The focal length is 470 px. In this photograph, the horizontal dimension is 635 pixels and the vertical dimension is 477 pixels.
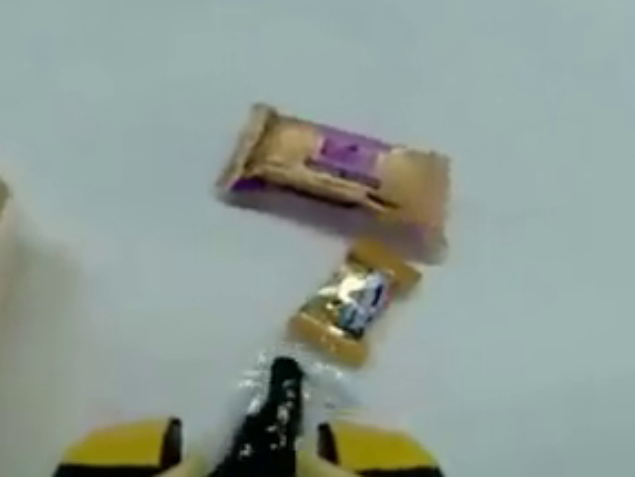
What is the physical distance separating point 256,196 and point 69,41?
0.16 metres

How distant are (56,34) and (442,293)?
0.816ft

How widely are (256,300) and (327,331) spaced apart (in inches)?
1.06

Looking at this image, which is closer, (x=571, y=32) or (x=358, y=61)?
(x=358, y=61)

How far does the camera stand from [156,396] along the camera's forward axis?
0.14 m

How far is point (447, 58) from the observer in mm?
222

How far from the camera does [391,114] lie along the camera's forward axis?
20.0 centimetres

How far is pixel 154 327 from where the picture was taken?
14.9 centimetres

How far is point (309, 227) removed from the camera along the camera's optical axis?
170mm

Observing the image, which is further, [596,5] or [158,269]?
[596,5]

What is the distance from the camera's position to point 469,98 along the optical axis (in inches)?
8.20

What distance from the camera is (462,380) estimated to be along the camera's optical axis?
0.479 ft

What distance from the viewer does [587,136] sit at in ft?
0.67

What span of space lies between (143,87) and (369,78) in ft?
0.35

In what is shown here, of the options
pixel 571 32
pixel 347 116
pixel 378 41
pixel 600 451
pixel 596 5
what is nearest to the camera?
pixel 600 451

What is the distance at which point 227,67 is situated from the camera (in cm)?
21.0

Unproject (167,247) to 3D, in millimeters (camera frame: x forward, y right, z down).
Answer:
(163, -54, 4)

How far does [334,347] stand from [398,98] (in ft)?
0.39

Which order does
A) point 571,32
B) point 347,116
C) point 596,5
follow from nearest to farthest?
1. point 347,116
2. point 571,32
3. point 596,5

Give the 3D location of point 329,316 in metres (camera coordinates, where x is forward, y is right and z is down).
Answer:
(0.150, 0.004, 0.025)

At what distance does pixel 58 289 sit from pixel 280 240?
0.08 meters

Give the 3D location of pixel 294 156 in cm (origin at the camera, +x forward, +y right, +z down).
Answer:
(16.4, -0.8, -2.9)

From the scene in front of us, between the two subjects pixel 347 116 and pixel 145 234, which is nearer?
pixel 145 234
